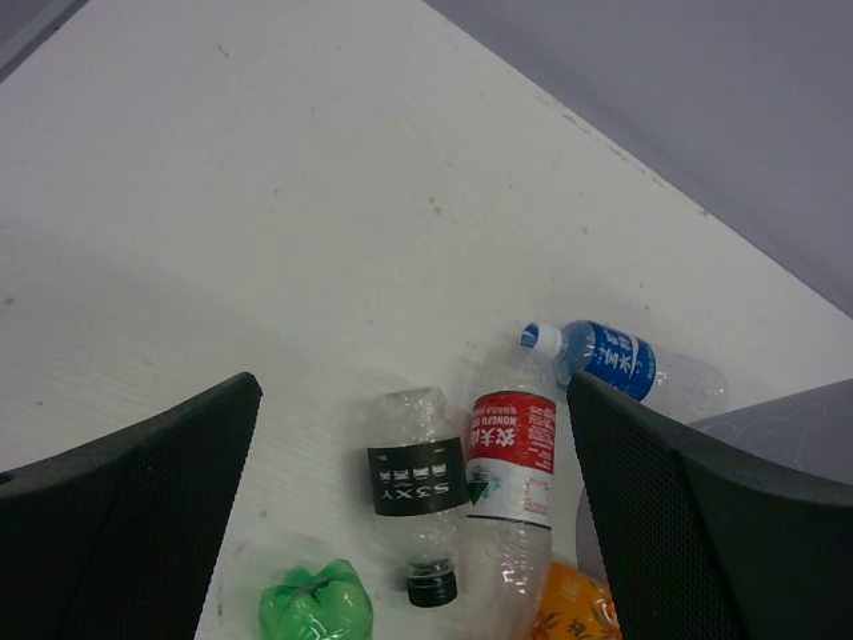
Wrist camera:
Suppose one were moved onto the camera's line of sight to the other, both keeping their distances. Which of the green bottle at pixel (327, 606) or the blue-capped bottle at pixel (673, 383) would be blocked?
the blue-capped bottle
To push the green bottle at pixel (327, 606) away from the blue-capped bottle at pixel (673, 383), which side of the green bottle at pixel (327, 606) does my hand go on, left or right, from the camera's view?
right
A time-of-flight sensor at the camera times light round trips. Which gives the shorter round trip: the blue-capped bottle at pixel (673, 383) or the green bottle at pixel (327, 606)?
the green bottle
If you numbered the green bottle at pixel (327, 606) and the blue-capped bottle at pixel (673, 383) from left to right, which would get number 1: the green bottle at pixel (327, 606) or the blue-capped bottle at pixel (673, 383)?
the green bottle
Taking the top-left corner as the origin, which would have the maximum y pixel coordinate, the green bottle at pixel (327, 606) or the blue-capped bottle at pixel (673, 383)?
the green bottle
